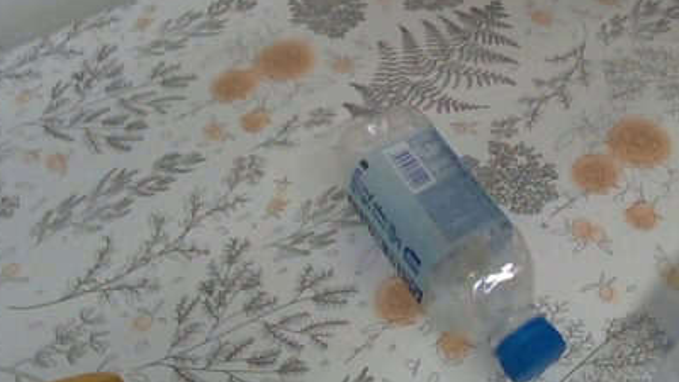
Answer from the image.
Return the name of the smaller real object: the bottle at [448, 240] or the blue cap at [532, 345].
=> The blue cap.
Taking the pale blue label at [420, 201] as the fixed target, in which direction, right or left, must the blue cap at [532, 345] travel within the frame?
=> Left.
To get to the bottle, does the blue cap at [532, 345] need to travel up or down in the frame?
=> Up.
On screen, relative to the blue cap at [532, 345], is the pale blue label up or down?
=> Up.
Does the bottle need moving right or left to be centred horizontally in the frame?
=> Left.
